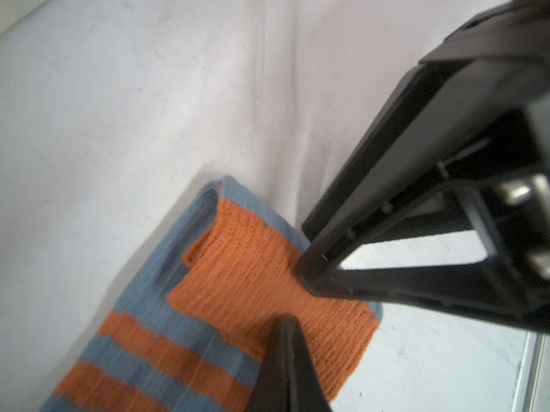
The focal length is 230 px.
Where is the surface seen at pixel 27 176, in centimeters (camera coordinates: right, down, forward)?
(-9.0, -1.0, 8.9)

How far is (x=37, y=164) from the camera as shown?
9.1cm

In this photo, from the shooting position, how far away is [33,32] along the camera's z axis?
0.314 ft

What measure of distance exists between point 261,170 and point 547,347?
0.782ft

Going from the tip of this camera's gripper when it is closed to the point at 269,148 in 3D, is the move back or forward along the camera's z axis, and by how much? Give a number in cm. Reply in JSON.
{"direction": "forward", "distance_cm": 2.2}

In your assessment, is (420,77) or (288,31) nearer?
(420,77)

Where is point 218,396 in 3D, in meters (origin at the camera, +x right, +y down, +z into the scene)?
(-0.021, 0.067, 0.091)

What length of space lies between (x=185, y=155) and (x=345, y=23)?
0.423 ft

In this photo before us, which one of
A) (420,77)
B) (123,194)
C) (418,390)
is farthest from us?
(418,390)

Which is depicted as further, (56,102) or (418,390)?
(418,390)

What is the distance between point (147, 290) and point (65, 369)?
3.6 centimetres

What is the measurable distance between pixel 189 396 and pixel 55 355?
4.8 cm

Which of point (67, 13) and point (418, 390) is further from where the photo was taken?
point (418, 390)

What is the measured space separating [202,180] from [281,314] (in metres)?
0.06

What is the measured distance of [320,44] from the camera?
136mm

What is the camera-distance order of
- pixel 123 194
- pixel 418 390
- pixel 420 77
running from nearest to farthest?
pixel 420 77, pixel 123 194, pixel 418 390

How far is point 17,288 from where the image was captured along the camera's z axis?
3.35 inches

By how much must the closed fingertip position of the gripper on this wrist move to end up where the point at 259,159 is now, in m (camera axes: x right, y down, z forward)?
(-0.012, -0.070, 0.020)

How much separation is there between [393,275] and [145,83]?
12.6cm

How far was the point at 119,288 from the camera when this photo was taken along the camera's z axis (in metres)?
0.09

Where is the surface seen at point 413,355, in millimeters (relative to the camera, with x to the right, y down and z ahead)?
(78, 78, 128)

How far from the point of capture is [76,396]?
0.270ft

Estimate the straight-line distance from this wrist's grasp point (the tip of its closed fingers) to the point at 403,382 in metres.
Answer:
0.08

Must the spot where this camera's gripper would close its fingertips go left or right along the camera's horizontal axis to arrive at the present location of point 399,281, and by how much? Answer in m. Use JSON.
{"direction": "right", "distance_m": 0.038}

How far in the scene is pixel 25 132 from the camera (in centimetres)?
9.1

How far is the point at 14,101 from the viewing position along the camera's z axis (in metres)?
0.09

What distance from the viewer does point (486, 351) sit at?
5.64 inches
